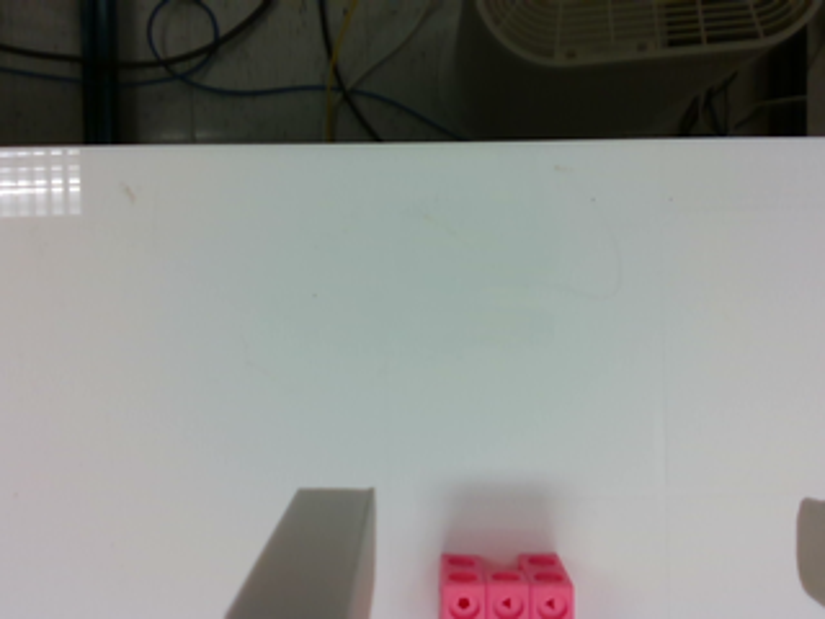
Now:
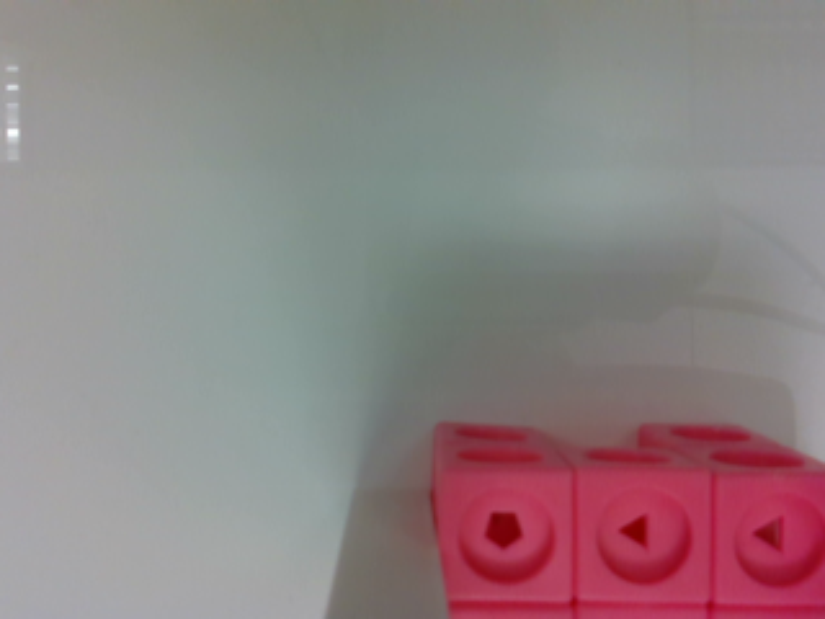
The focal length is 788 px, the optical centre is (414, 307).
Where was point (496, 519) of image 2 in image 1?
[461, 599]
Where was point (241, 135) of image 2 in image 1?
[365, 443]
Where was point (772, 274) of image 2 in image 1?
[570, 495]
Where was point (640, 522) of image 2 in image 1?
[508, 599]
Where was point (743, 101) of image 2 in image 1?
[558, 429]
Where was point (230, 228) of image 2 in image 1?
[361, 478]
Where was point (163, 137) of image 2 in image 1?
[336, 444]
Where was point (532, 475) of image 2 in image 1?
[472, 586]
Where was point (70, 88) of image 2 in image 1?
[301, 427]
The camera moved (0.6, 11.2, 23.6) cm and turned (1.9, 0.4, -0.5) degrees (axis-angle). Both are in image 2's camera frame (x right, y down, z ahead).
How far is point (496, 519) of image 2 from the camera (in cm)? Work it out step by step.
Same point in image 1: (461, 599)
Lens distortion: small
With the camera's turn undone = (461, 599) rotated by (-1.9, -0.4, 0.5) degrees = (453, 629)
Parallax in y = 629 − 519 = 110 px
Pixels from centre = 629 − 307 = 322 px
Depth = (focal length × move down − pixels from centre × move ahead) / parallax = (788 × 11.2 − 322 × 23.6) / 110 = (8825.6 − 7599.2) / 110 = 1226.4 / 110 = 11.1 cm
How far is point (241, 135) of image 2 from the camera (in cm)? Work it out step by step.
Same point in image 1: (365, 443)
Lens distortion: small
With the camera's turn undone = (365, 443) rotated by (-1.9, -0.4, 0.5) degrees = (358, 470)
Parallax in y = 470 − 135 = 335 px
Pixels from centre = 470 − 307 = 163 px
Depth = (focal length × move down − pixels from centre × move ahead) / parallax = (788 × 11.2 − 163 × 23.6) / 335 = (8825.6 − 3846.8) / 335 = 4978.8 / 335 = 14.9 cm
